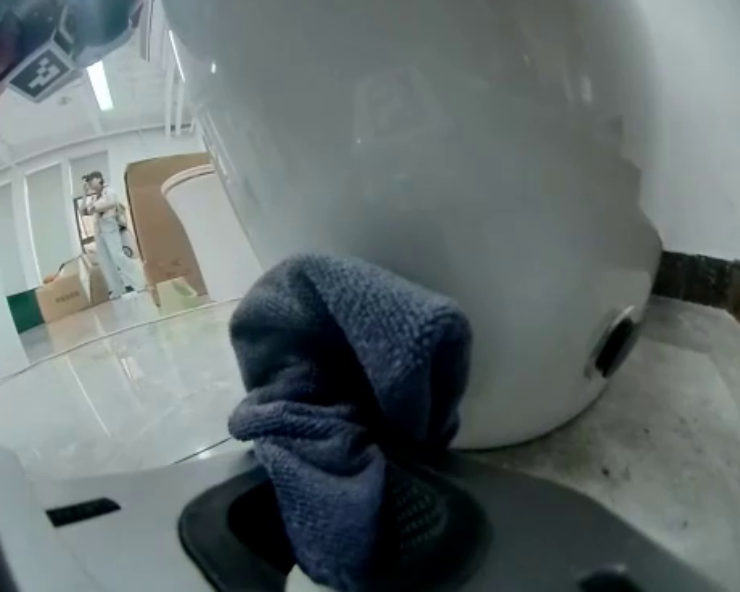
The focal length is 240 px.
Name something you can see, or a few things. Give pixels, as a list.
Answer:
- bunched dark blue cloth (343, 396)

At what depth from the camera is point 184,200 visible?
542 millimetres

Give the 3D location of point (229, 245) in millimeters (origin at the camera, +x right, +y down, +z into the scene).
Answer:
(-390, -149, 610)

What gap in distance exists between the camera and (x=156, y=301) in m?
0.726

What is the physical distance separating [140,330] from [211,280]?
25.0 centimetres

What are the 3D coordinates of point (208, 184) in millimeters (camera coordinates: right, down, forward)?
(-417, -305, 534)

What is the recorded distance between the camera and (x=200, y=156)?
78.7 cm

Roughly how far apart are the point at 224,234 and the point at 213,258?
0.083 meters

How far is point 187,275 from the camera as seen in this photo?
2.606 feet

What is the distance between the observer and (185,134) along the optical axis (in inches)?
106.38

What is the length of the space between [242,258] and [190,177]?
0.264 meters

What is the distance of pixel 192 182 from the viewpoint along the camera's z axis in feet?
1.708

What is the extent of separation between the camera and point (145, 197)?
2.197ft

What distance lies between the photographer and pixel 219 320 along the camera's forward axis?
0.479 meters

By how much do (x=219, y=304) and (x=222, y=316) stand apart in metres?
0.129
